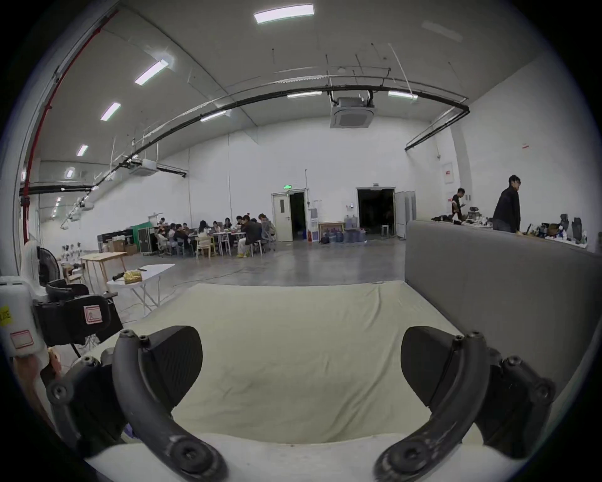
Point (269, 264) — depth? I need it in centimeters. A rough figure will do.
425 cm
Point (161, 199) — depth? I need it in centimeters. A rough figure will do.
774 cm
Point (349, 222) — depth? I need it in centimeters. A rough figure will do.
660 cm
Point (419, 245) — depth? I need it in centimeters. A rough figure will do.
109 cm
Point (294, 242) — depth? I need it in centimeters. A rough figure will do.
721 cm
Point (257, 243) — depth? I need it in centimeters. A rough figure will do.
536 cm
